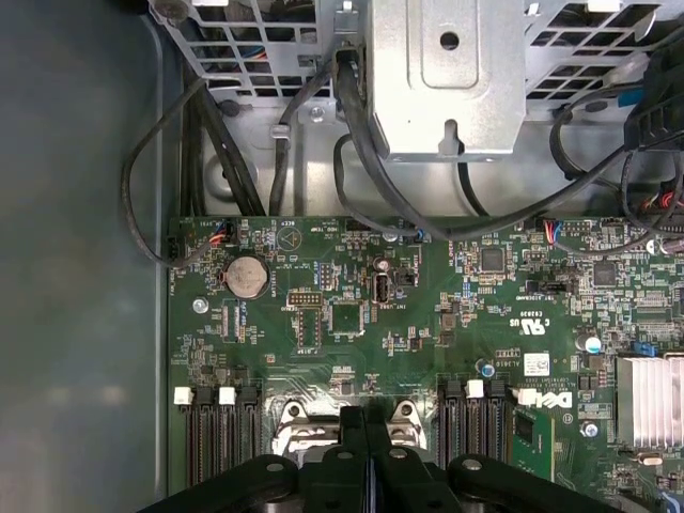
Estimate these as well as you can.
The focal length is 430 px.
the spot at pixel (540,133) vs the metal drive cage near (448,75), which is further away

the spot at pixel (540,133)

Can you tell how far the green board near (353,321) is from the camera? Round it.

21 cm

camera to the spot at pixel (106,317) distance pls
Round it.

16 cm

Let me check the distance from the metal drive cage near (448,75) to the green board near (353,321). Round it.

12 cm

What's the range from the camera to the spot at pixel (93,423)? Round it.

15 cm

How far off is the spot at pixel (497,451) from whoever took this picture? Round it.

21 cm

